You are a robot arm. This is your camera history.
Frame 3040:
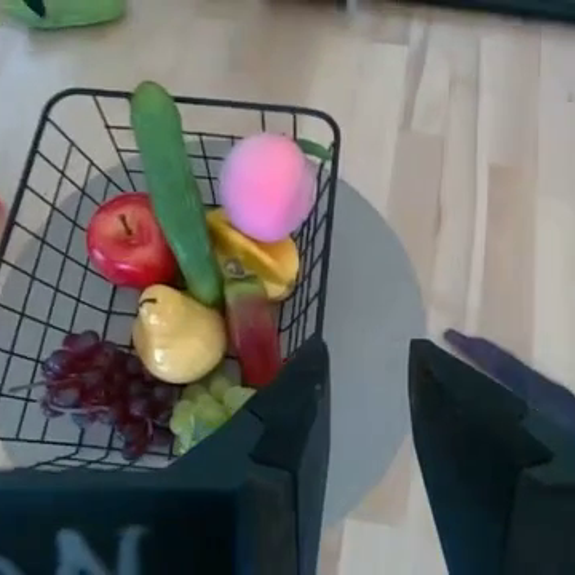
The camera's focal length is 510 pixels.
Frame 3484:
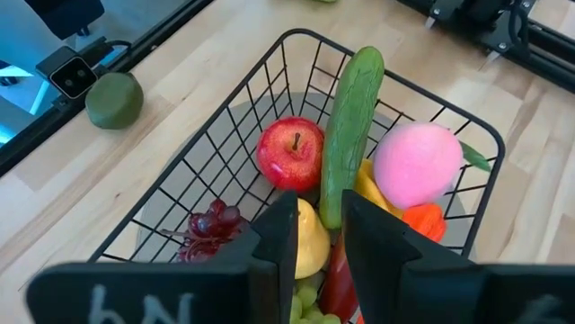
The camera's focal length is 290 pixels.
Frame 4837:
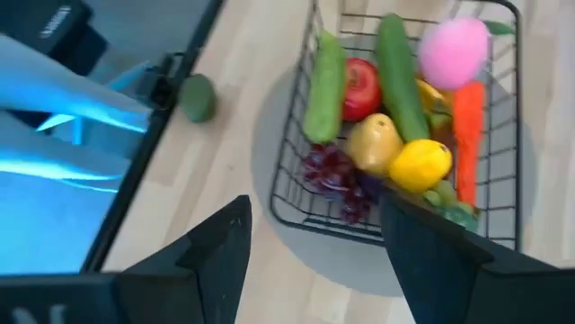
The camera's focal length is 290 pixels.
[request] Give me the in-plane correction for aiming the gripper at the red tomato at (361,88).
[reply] right: 8 centimeters and up: 1 centimeter
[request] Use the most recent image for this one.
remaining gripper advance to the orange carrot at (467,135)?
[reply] 20 centimeters
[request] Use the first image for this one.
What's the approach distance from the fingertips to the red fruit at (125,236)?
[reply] 30 centimeters
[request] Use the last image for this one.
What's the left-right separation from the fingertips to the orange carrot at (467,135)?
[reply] right: 18 centimeters
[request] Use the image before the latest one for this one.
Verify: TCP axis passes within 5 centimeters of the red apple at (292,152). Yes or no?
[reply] yes
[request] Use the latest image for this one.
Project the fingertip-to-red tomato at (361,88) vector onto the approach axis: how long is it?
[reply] 27 centimeters
